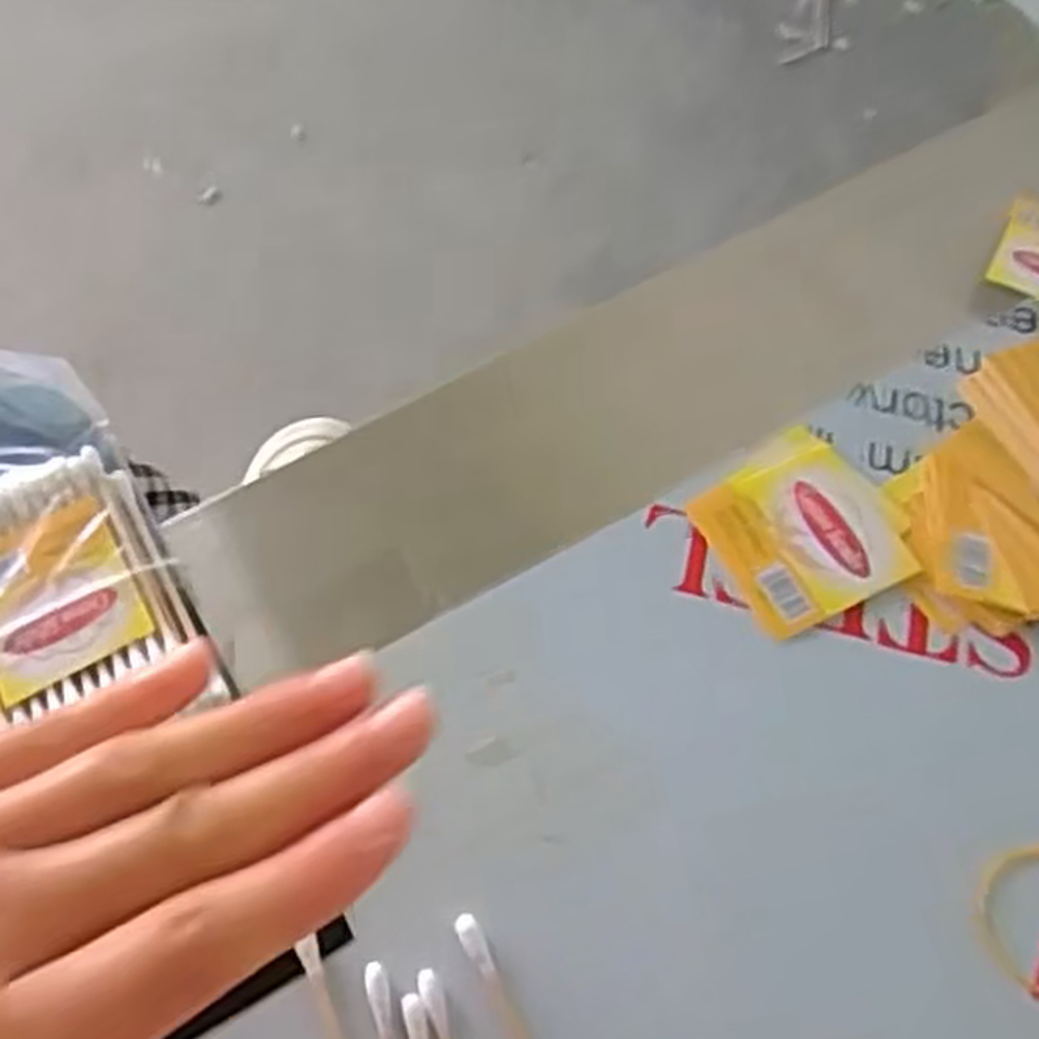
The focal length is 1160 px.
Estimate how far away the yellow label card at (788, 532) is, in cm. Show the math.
Edge pixels: (756, 452), (858, 606)
Physical size ≈ 4.7 cm
Size in the image = √((858 - 756)² + (606 - 452)²) = 185 px
Depth = focal length · physical size / size in the image = 1160 · 4.7 / 185 = 29.5 cm
